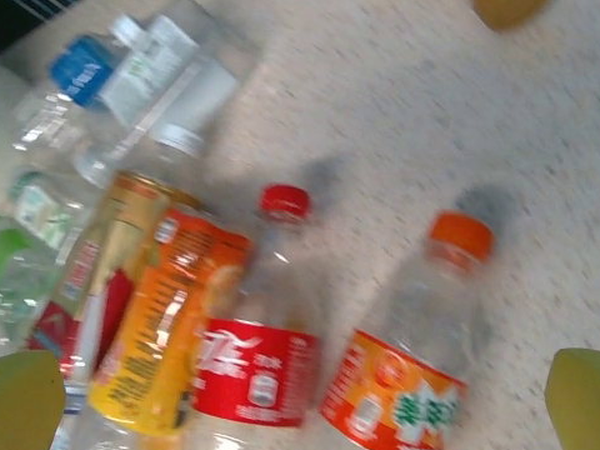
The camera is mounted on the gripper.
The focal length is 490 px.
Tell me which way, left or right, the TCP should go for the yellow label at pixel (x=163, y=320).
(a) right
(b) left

b

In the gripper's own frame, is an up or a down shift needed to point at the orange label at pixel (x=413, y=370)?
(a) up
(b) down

b

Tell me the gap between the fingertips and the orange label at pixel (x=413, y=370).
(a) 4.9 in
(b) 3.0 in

a

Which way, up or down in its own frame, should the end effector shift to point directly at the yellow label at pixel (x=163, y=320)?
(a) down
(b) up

a

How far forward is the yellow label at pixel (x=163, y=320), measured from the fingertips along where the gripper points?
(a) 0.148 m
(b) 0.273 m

a

